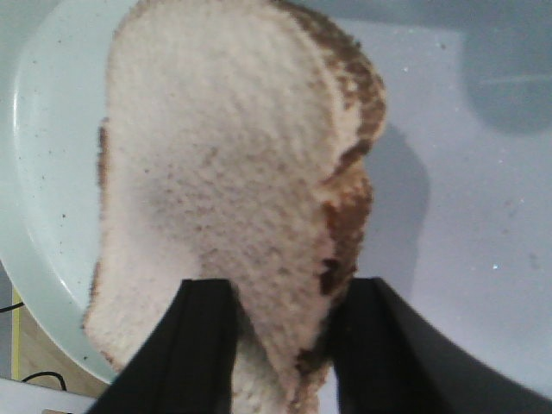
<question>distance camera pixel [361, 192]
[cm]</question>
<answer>9.9 cm, roughly.</answer>
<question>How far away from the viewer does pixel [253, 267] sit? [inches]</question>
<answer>Around 4.4 in.</answer>
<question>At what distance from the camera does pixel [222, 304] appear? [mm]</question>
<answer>Maybe 104 mm.</answer>
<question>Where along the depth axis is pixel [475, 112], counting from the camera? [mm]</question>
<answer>Around 119 mm.</answer>
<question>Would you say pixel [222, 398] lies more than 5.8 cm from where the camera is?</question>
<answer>Yes.</answer>
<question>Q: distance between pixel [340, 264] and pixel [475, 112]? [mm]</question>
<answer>Somewhere around 60 mm.</answer>
